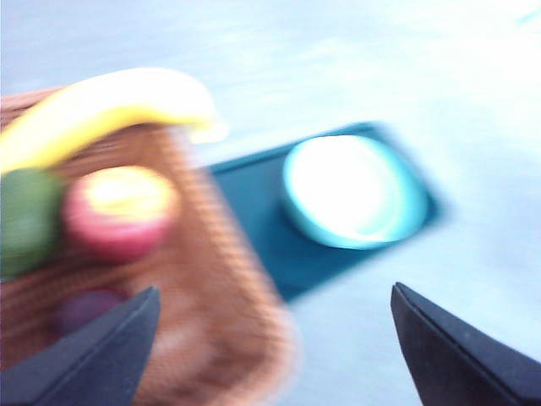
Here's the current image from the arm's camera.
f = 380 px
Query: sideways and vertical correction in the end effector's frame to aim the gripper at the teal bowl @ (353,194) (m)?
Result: 0.08 m to the right, then 0.06 m down
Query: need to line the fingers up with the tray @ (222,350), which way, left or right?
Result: left
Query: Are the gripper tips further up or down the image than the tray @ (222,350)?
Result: up
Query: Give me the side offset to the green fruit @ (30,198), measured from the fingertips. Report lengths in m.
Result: 0.17 m to the left
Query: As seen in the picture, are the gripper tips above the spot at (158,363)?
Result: yes
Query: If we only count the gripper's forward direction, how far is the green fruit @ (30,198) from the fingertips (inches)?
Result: 5 in
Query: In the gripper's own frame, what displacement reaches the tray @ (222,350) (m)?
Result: 0.04 m to the left, then 0.14 m down, then 0.13 m forward
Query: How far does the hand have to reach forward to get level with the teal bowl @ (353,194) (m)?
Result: 0.28 m
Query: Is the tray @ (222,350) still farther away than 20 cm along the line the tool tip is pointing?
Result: no
